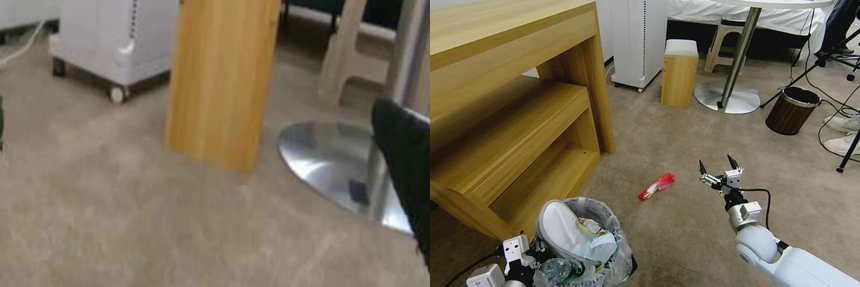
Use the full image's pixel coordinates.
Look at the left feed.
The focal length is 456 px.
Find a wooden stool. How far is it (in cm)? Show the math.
Position in the image: (227, 43)
Endpoints: (175, 42), (273, 56)
Span in the image = sqrt((273 - 175)^2 + (56 - 42)^2) = 99 px
Real span ≈ 23.3 cm
Depth = focal length * real span / span in the image = 456 * 23.3 / 99 = 107.3 cm
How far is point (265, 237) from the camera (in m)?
0.939
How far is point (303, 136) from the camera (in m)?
1.361
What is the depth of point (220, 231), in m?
0.937
